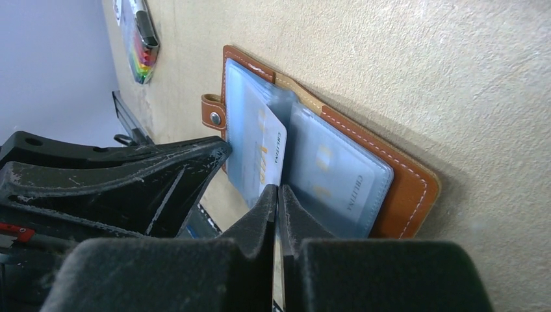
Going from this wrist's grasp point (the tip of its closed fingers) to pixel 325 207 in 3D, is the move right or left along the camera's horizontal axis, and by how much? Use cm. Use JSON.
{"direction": "right", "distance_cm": 2.2}

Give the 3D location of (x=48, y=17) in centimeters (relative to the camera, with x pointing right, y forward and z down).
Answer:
(-43.1, 51.7, -26.6)

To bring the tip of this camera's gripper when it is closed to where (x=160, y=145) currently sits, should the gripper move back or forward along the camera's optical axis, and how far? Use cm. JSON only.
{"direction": "forward", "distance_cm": 3.9}

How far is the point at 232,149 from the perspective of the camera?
0.20 metres

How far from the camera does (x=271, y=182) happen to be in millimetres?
157

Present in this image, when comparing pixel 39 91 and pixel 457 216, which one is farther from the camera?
pixel 39 91

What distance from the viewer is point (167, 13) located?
267mm

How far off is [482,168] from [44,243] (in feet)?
0.62

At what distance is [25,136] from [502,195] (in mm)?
224

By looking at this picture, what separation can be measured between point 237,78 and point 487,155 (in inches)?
5.11

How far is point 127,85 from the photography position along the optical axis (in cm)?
51.4

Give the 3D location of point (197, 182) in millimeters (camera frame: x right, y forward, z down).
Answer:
(-58, 197, 15)

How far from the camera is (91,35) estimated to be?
0.57 metres

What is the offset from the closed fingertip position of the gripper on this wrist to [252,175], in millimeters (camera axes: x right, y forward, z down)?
(-16, 30, -6)

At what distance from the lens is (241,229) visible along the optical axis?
0.282 ft

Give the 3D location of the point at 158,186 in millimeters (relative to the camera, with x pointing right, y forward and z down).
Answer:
(-78, 179, 16)

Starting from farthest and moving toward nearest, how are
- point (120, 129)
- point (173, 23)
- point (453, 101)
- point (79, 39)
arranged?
point (120, 129) > point (79, 39) > point (173, 23) > point (453, 101)

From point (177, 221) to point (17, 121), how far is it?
603 mm

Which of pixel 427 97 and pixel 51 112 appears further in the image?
pixel 51 112

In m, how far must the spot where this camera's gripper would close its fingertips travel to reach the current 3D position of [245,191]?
0.05

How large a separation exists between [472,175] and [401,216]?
27 millimetres

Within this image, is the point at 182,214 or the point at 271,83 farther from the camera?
the point at 182,214

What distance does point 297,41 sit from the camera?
137mm

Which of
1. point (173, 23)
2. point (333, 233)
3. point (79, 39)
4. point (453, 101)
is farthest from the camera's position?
point (79, 39)

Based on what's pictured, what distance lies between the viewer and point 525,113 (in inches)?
2.95

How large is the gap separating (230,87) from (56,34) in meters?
0.57

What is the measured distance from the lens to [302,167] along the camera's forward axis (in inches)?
5.42
